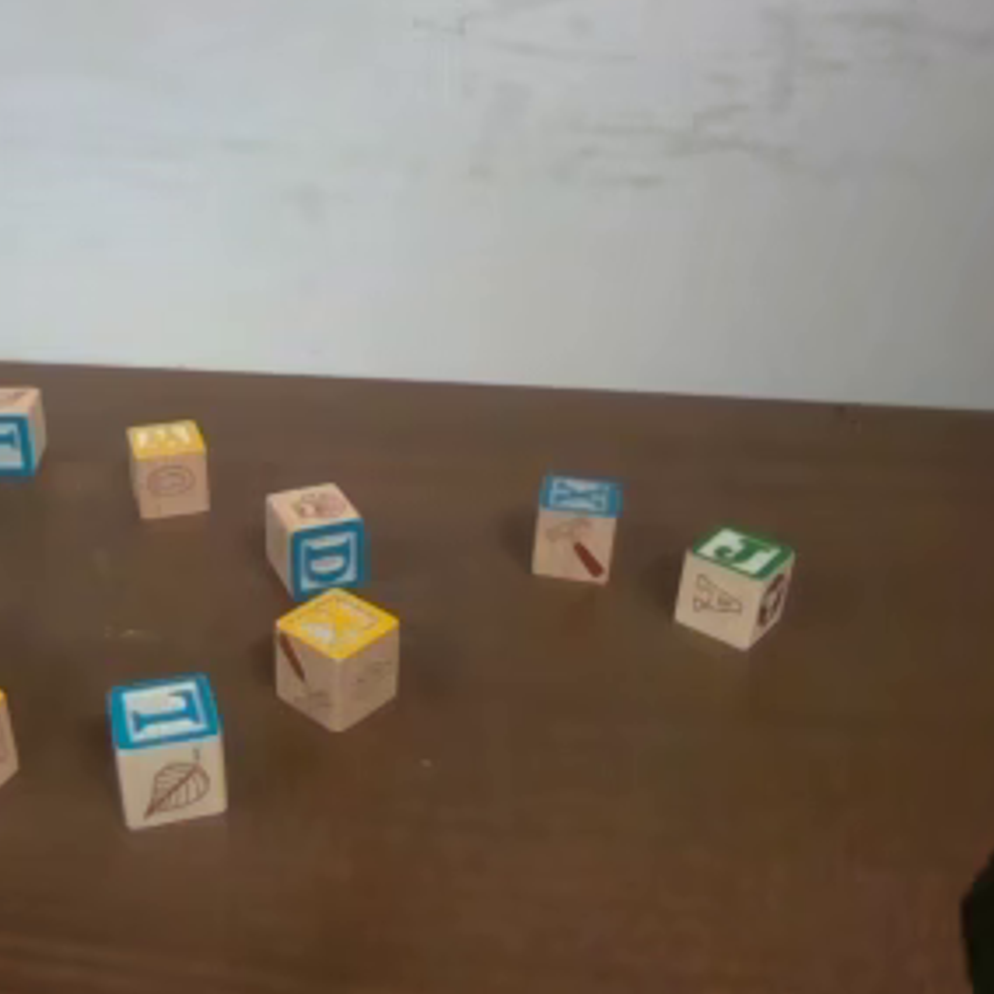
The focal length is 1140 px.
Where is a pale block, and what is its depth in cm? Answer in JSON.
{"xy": [166, 733], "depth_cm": 32.4}
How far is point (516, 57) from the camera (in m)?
0.540
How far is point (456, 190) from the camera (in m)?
0.575
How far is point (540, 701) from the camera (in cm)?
38.6
